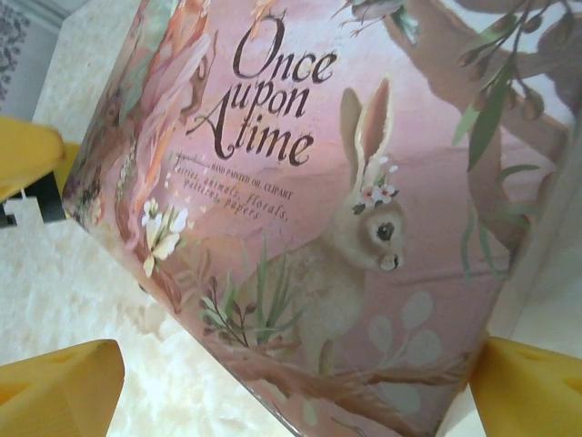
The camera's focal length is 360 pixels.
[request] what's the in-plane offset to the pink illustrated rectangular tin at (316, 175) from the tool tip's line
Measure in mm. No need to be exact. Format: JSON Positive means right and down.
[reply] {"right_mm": 7, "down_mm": -39}
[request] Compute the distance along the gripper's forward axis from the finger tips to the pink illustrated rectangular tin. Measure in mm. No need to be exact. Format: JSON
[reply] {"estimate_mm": 32}
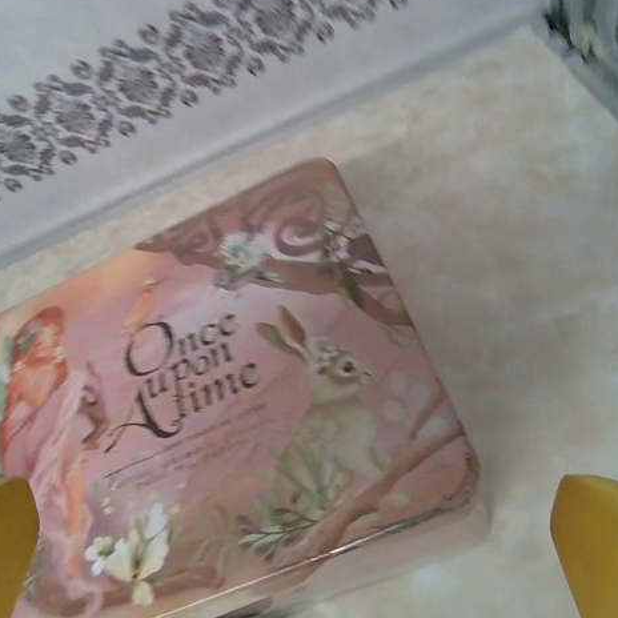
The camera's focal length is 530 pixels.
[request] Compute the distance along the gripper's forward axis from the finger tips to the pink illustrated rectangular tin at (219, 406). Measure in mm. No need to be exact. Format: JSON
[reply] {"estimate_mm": 101}
